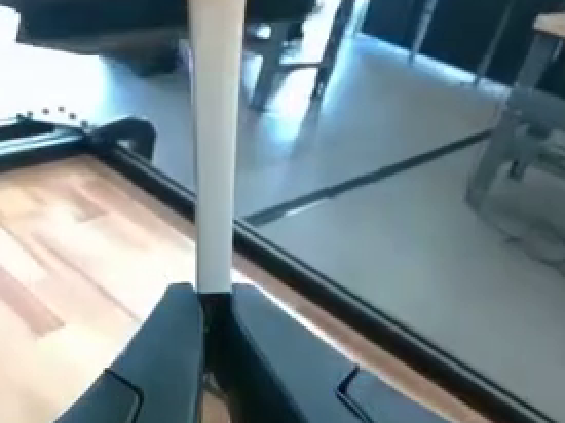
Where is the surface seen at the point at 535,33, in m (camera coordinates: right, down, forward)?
(0.935, -0.673, 2.722)

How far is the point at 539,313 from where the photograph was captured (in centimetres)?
242.0

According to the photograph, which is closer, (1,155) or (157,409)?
(157,409)

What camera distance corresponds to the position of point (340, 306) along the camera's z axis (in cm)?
53.4

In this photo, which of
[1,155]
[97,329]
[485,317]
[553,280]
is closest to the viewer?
[97,329]

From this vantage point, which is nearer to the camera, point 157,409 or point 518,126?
point 157,409

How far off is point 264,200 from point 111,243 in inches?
80.32

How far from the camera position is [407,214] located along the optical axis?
283.2 cm

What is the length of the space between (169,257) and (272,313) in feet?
1.476

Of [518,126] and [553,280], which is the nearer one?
[553,280]

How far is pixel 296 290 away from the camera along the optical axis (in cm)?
55.0

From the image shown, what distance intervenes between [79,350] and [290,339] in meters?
0.359

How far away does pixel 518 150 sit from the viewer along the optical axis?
10.087 ft

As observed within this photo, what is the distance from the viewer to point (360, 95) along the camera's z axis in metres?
4.140

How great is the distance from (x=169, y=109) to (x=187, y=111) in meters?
0.097

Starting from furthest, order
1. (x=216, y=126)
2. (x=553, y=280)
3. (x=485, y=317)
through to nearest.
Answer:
(x=553, y=280)
(x=485, y=317)
(x=216, y=126)

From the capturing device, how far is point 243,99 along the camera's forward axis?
3539 millimetres

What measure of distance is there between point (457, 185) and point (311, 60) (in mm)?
1053

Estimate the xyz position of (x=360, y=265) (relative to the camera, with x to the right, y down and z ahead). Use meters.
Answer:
(0.252, 0.183, 2.351)

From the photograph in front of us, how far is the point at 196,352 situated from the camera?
8.1 cm

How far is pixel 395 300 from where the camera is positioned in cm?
221.4

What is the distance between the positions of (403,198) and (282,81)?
1.107 m

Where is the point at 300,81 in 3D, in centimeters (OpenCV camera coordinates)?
(9.2, -75.8, 396.4)
